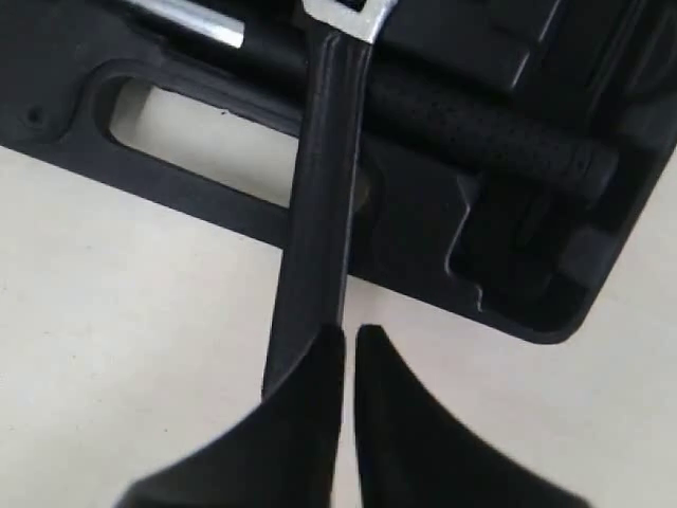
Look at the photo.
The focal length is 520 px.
Question: In three-dimensional space, how far apart are the spot at [535, 130] and the spot at [250, 262]?
Options: 0.069 m | 0.118 m
Answer: 0.118 m

Question: Nearer to camera: the spot at [637, 149], or the spot at [285, 438]?
Options: the spot at [285, 438] | the spot at [637, 149]
Answer: the spot at [285, 438]

Question: What's the z-distance of the spot at [250, 262] from the camera?
Options: 0.335 m | 0.213 m
Answer: 0.213 m

Question: Pick the nearer of the spot at [298, 98] and the spot at [438, 359].
Options: the spot at [298, 98] | the spot at [438, 359]
Answer: the spot at [298, 98]

Question: What distance separates the spot at [671, 334] from the camera?
Options: 0.218 m | 0.117 m | 0.405 m
Answer: 0.218 m

Question: depth from camera for the spot at [535, 130]
Options: 0.175 m | 0.083 m
Answer: 0.175 m

Question: Let me check the distance from the spot at [671, 334] to the spot at [438, 359].
Options: 0.096 m | 0.058 m
Answer: 0.096 m

Question: how far is the spot at [298, 98] from the spot at [637, 149] in real life
Options: 0.114 m | 0.177 m
Answer: 0.114 m

